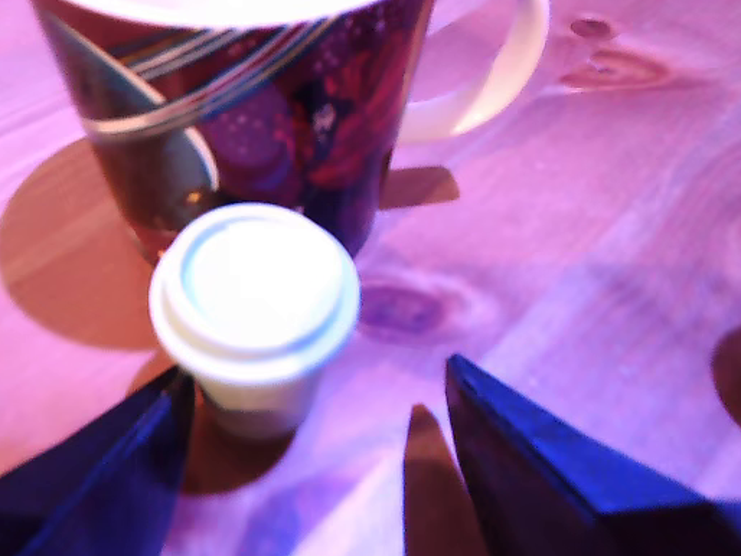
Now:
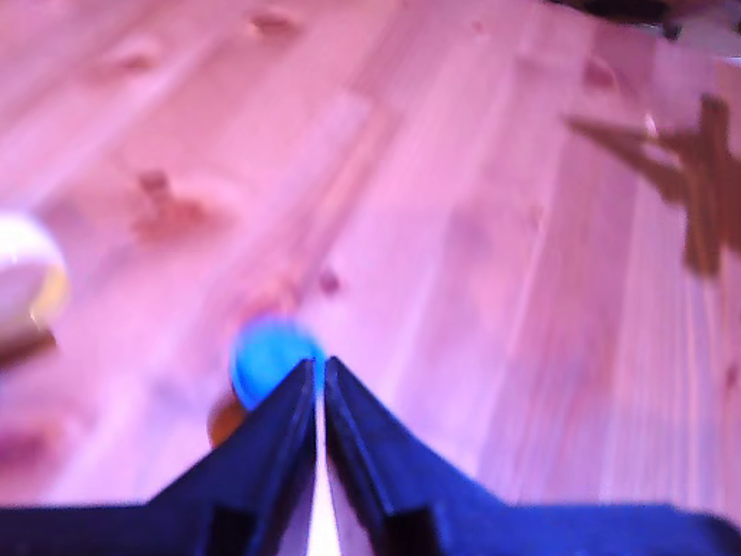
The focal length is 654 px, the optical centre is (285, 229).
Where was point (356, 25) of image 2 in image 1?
out of view
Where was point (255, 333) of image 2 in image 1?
out of view
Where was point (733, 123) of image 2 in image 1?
out of view
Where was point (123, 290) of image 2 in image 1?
[555, 149]
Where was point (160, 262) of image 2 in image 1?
[609, 127]
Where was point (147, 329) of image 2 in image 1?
[595, 205]
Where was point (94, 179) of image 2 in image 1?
[508, 19]
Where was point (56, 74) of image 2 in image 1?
out of view
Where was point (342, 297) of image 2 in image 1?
out of view
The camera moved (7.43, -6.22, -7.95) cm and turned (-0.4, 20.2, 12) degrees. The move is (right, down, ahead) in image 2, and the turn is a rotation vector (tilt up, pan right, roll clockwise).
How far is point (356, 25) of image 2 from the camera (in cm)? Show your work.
Same point in image 1: out of view, so can't triangulate
Depth ≈ 47.0 cm
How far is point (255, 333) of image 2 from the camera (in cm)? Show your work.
Same point in image 1: out of view, so can't triangulate
Depth ≈ 24.0 cm
